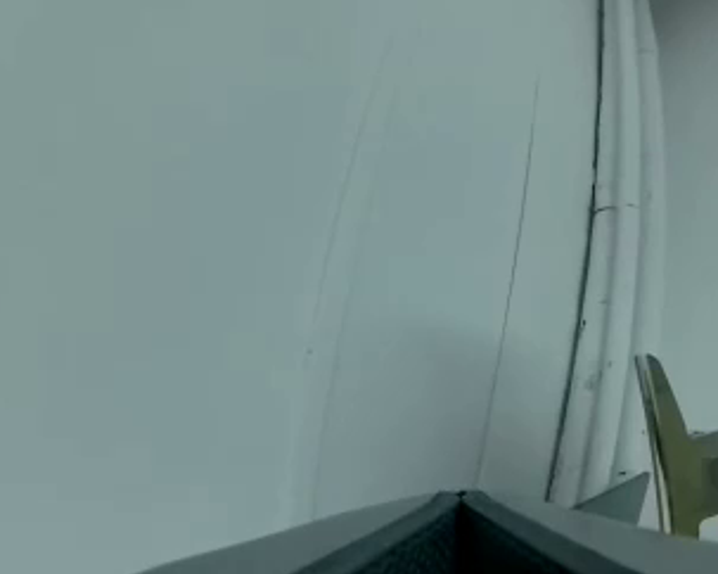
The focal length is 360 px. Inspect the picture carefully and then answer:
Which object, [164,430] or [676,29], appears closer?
[164,430]

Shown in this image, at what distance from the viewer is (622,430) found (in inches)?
23.23

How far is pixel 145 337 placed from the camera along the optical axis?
320mm

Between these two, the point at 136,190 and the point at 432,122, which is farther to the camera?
the point at 432,122

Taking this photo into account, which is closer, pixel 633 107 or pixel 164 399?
pixel 164 399

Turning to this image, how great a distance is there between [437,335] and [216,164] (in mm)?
333

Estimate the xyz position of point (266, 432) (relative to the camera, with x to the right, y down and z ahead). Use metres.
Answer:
(-0.102, 0.151, 0.366)

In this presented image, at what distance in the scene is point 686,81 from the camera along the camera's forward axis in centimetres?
78.3

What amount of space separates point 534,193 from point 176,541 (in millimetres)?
719

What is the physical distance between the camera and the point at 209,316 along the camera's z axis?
0.349 meters

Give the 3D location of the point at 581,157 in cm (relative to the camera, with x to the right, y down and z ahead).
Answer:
(47.3, -30.2, 67.1)

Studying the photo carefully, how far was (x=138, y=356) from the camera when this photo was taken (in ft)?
1.037

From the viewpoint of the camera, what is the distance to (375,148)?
0.440 meters

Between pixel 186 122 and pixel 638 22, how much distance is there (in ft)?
4.528

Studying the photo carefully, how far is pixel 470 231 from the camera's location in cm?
51.1

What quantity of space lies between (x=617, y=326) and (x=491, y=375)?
0.305 meters

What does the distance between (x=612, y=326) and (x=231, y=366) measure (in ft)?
2.151

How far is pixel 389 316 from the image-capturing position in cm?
44.3

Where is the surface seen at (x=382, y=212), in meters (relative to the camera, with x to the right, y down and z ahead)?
(0.027, -0.092, 0.443)

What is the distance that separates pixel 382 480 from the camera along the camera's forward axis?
1.394ft

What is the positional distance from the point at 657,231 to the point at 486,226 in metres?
0.545

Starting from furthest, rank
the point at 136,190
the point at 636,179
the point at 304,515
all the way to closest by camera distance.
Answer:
the point at 636,179
the point at 304,515
the point at 136,190

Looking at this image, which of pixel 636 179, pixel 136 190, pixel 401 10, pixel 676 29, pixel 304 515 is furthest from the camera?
pixel 676 29
